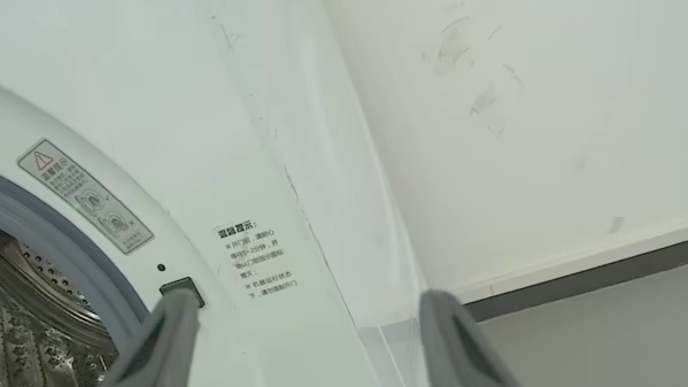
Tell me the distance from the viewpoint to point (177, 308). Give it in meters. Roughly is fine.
0.10 meters.

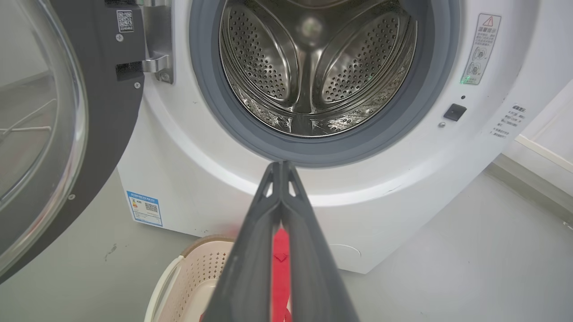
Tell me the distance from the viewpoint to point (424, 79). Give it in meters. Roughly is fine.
0.29 meters.

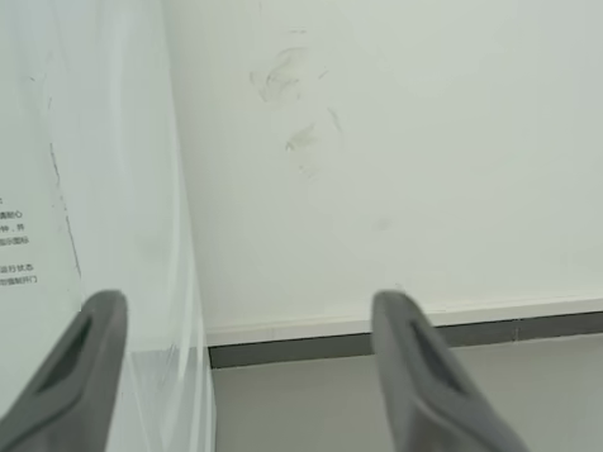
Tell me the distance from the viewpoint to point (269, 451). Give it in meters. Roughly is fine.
0.86 meters.

